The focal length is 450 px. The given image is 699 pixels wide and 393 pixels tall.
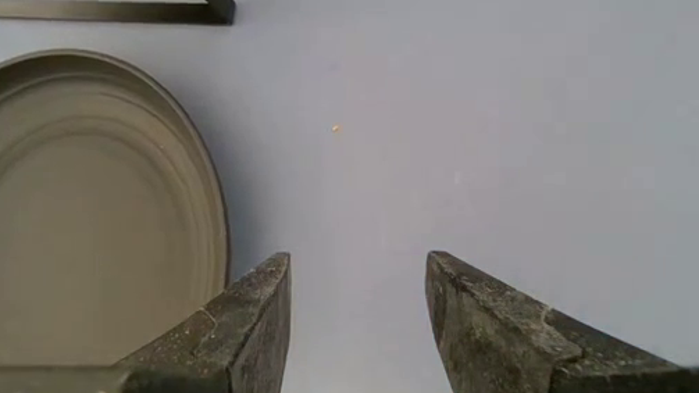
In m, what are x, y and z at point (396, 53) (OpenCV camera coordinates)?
(0.020, -0.062, 0.195)

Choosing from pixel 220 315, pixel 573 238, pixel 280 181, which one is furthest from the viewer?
pixel 280 181

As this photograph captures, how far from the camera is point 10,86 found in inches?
8.27

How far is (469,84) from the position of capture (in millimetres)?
187

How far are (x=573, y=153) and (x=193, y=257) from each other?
16.0cm

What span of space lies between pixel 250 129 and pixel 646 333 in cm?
17.4

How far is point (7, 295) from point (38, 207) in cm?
4.6

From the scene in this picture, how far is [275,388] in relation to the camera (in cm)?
8.3

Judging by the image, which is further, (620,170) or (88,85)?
(88,85)

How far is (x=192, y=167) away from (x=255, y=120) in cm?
3.6

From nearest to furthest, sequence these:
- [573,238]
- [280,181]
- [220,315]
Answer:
[220,315]
[573,238]
[280,181]

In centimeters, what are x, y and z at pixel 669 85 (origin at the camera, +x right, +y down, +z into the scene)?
(11.8, -4.1, 17.1)

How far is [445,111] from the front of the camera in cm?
18.7

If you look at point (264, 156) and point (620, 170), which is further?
point (264, 156)

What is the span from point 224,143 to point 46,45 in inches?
5.14

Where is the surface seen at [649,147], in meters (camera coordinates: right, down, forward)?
(0.109, -0.018, 0.169)

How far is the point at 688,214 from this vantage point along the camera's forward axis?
164 millimetres

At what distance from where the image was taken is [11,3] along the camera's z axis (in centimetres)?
24.9

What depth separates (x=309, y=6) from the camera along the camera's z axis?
0.208m

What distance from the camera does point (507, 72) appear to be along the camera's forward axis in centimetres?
18.4

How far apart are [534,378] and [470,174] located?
124mm

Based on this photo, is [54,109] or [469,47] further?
[54,109]

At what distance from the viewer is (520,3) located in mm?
188
